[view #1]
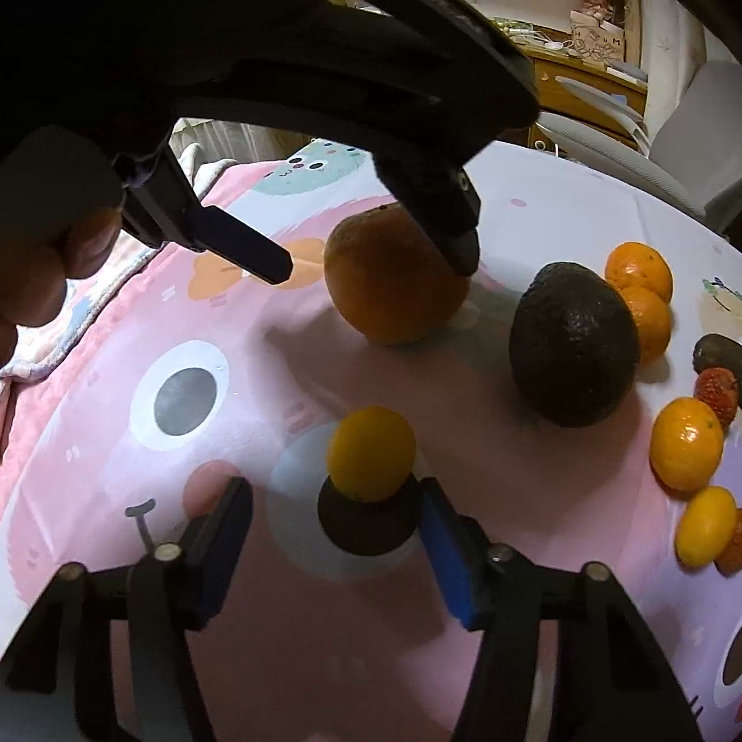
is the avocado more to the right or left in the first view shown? Right.
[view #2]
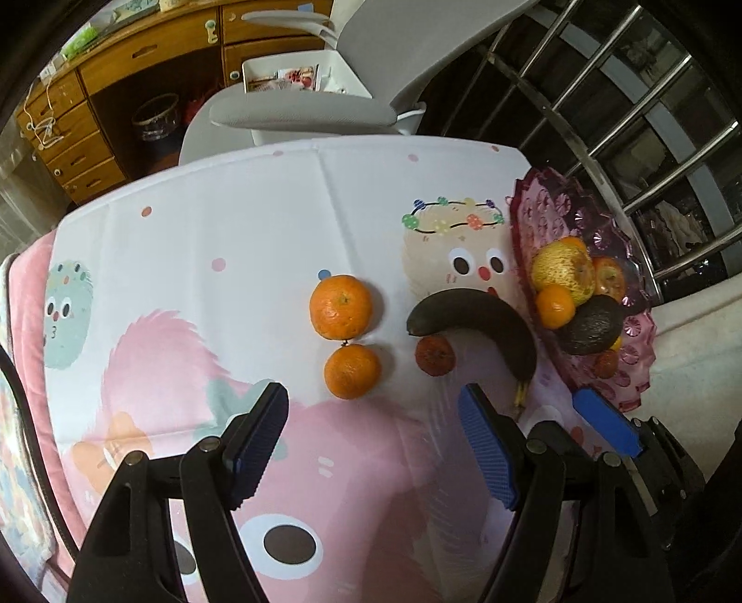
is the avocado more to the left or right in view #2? Right.
